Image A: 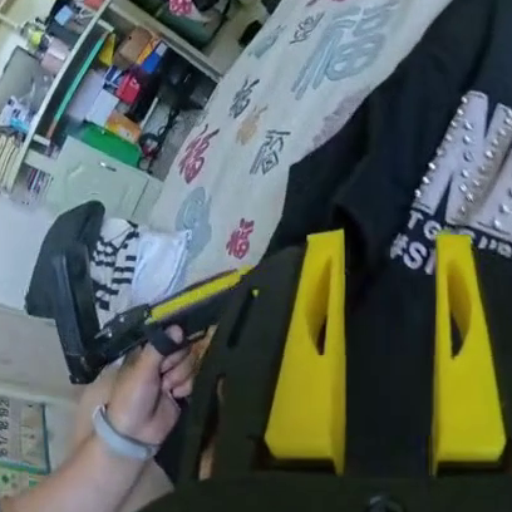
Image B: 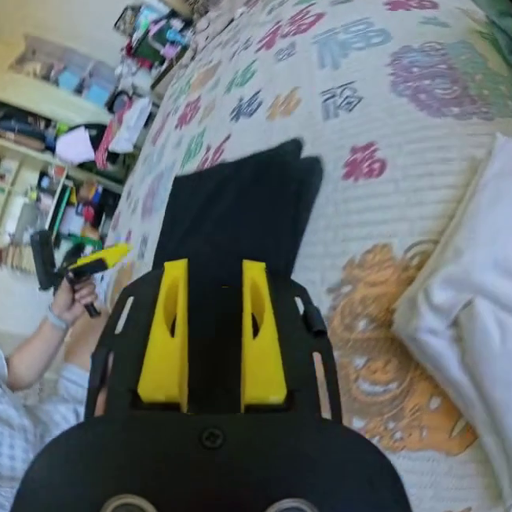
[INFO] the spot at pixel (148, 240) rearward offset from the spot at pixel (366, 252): 325 mm
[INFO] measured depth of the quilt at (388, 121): 202 mm
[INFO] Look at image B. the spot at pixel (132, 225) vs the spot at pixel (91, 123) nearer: The spot at pixel (132, 225)
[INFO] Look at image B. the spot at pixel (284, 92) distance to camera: 327 mm
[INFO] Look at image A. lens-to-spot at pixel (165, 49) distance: 1967 mm
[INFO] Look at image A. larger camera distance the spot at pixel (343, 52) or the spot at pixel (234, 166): The spot at pixel (234, 166)
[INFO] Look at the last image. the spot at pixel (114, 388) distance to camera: 51 mm
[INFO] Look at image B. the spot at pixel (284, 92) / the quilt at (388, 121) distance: 204 mm
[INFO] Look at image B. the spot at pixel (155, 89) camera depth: 1520 mm
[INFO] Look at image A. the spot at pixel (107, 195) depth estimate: 2160 mm
